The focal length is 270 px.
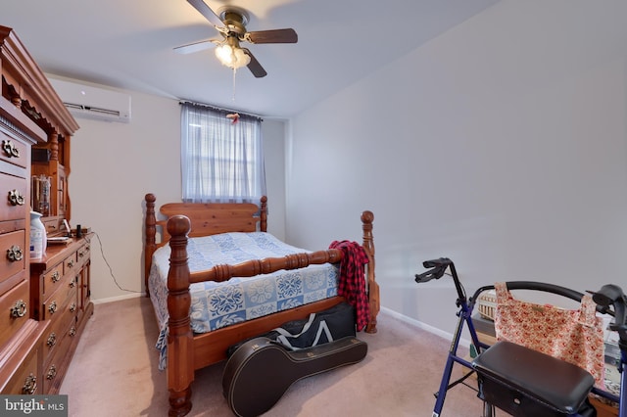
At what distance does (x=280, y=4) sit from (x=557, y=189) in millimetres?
2181

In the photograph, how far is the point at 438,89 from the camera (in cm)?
229

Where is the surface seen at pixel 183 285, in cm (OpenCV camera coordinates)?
(-69, 41, 141)

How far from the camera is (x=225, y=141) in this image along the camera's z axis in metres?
3.70

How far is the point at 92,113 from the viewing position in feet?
9.30

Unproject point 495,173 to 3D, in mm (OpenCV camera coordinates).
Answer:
(1319, -252, 1938)

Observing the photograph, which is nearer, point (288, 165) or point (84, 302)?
point (84, 302)

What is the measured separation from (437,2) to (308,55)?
111 cm

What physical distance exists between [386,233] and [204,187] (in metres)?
2.44

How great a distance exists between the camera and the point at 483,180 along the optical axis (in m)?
2.00

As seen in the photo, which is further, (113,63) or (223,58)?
(113,63)

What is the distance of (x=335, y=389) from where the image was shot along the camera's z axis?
164 centimetres

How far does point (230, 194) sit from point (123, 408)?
8.61 ft

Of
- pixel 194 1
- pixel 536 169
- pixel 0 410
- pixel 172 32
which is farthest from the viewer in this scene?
pixel 172 32

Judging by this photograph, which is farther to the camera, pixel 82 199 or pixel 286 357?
pixel 82 199

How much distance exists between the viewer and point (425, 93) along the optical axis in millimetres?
2381

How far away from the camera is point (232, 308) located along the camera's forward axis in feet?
5.43

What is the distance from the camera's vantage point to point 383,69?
273 cm

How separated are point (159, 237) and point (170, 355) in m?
2.27

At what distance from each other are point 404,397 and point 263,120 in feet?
12.4

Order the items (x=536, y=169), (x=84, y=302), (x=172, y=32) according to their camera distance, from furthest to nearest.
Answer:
(x=84, y=302), (x=172, y=32), (x=536, y=169)

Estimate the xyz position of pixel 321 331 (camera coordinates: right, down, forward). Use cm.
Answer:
(6, 85, 185)

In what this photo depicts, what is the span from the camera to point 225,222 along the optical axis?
12.0 feet
